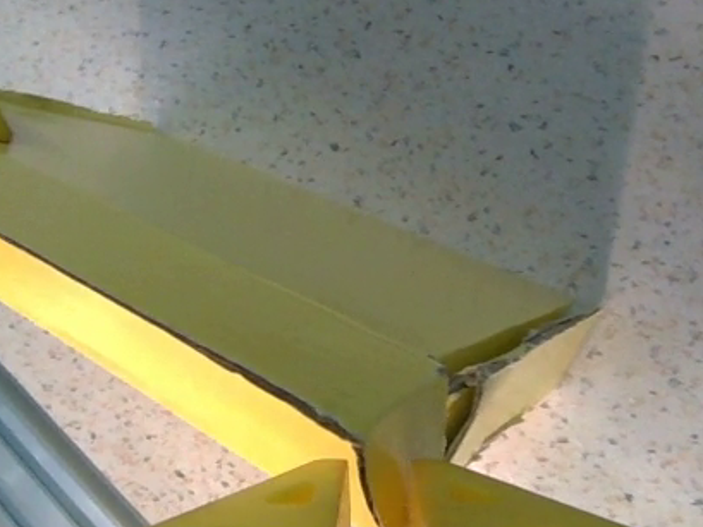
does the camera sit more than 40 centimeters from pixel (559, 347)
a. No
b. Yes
a.
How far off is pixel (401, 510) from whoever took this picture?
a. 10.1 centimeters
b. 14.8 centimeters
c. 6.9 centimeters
a.
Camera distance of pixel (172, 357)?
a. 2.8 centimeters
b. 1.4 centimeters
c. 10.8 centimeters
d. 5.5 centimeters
c.
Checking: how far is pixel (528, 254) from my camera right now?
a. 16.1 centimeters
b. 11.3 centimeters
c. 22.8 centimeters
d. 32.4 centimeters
c.
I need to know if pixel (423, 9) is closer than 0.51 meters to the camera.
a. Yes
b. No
a.
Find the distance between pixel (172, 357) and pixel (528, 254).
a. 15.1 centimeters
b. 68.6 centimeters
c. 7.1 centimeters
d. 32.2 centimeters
a.
